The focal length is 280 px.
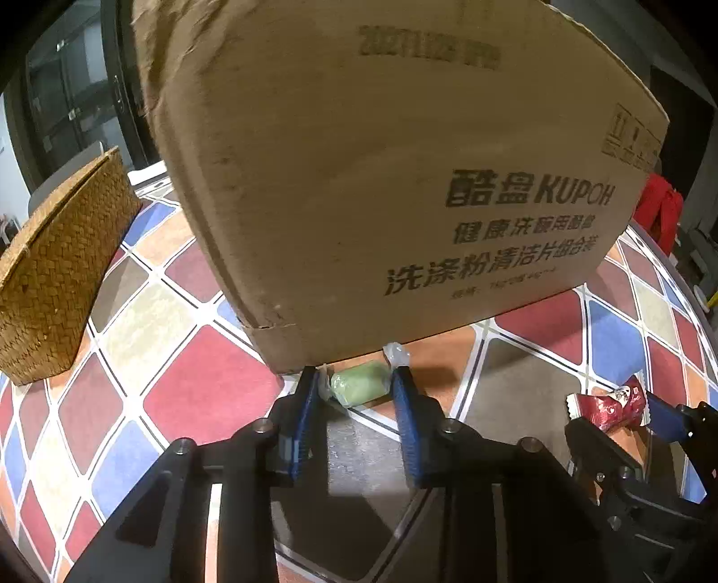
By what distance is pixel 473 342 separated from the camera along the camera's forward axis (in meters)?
0.138

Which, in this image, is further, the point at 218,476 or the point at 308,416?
the point at 308,416

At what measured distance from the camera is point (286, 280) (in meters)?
0.076

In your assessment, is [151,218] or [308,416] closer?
[308,416]

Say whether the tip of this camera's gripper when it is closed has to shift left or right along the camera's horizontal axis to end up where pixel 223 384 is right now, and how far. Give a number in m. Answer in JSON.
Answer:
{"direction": "left", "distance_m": 0.068}

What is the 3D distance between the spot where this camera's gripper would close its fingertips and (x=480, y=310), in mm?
71

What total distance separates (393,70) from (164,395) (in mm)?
168

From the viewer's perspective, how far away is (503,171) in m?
0.064

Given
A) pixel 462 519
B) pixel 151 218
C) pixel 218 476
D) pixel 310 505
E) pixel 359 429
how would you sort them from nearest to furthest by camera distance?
1. pixel 462 519
2. pixel 218 476
3. pixel 310 505
4. pixel 359 429
5. pixel 151 218

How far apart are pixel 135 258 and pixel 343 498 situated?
0.256 meters

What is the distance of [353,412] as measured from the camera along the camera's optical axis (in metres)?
0.118

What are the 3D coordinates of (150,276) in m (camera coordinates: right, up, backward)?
(-0.166, 0.023, -0.177)

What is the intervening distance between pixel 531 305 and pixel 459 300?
0.078m

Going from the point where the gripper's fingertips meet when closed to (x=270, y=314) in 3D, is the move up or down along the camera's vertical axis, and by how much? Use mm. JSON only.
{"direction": "up", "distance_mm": 32}

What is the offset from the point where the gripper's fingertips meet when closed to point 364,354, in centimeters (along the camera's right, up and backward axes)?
(0.5, 1.0, -0.2)

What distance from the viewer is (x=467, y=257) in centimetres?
9.1

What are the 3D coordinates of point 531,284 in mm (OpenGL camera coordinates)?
(93, 11, -125)

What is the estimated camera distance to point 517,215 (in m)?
0.080

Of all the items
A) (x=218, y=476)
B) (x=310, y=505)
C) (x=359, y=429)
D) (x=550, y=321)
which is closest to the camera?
(x=218, y=476)

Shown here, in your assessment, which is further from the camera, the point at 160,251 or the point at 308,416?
the point at 160,251

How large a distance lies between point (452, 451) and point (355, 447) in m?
0.052

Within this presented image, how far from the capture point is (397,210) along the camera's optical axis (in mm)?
68

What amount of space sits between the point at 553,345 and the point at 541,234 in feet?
0.261

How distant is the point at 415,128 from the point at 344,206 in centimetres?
2.5

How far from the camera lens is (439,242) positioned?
8.2 centimetres

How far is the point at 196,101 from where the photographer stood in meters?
0.033

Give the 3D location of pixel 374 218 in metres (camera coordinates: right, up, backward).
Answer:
(0.005, 0.022, -0.068)
